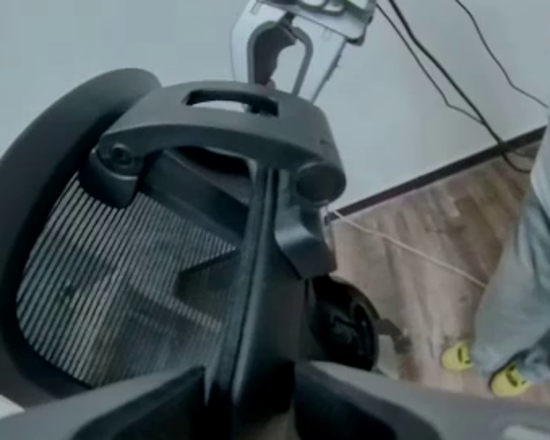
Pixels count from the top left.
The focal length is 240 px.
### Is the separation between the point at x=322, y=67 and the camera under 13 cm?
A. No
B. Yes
A

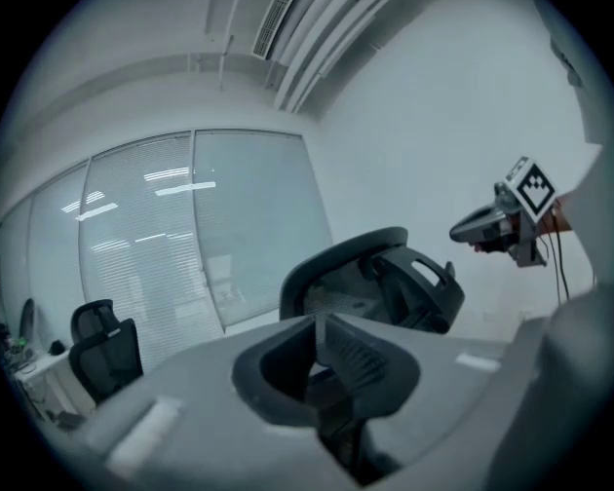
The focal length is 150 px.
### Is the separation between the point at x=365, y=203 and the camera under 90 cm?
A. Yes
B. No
B

